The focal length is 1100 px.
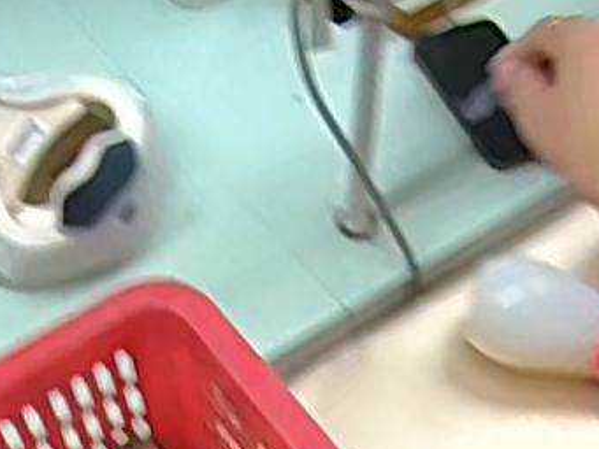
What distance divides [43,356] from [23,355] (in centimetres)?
1.0

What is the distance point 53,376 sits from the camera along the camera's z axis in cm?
57.6

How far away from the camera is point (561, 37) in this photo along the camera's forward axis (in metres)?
0.500

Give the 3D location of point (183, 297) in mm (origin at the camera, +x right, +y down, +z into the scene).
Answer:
(-61, 38, 574)

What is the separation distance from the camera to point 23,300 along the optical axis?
2.495 feet

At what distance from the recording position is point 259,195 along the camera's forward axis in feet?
2.754

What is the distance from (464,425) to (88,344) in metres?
0.280

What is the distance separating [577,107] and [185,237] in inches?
15.54

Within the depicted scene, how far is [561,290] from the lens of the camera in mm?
742

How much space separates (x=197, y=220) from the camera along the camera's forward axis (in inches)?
32.39

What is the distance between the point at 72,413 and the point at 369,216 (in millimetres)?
300

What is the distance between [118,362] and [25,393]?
0.180 feet

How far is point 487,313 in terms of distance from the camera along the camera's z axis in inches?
29.85

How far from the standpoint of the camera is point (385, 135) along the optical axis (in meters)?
0.894

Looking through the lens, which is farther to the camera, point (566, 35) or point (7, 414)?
point (7, 414)

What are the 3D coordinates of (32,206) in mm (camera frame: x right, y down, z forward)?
(-183, -12, 742)

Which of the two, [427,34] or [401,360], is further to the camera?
[427,34]

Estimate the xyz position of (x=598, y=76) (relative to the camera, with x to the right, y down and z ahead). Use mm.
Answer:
(124, -62, 470)

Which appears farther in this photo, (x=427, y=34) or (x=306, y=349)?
(x=427, y=34)

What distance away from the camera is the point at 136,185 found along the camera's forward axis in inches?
29.41

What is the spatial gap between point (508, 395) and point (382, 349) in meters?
0.088

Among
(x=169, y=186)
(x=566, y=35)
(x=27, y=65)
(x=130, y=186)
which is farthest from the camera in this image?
(x=27, y=65)

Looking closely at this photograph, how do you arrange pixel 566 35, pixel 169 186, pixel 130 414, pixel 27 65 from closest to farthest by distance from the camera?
1. pixel 566 35
2. pixel 130 414
3. pixel 169 186
4. pixel 27 65
